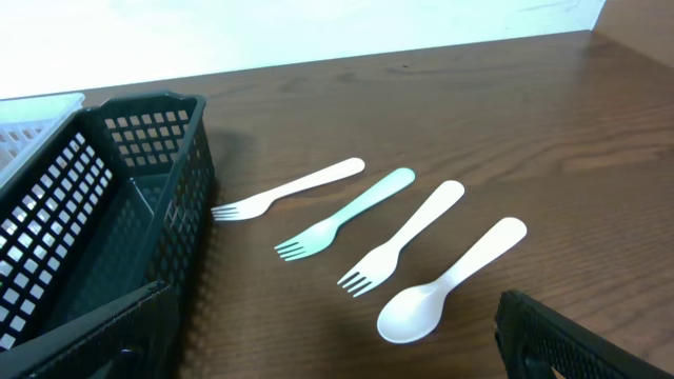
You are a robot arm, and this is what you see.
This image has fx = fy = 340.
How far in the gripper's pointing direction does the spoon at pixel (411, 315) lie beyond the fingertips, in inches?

about 4.2in

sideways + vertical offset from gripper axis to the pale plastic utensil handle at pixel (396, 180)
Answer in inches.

2.4in right; 2.5in down

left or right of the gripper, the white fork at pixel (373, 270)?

right

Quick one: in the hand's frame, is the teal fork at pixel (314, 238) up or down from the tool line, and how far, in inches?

3.6in down

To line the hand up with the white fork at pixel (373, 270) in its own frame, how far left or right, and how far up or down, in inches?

1.2in right; 3.9in down

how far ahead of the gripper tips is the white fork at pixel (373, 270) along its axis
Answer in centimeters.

about 14.6cm

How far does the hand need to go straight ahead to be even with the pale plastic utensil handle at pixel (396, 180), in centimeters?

about 24.5cm

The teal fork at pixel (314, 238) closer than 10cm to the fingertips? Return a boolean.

false

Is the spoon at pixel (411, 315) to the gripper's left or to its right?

right

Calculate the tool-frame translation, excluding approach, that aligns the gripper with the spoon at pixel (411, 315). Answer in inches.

2.1in right; 4.2in down

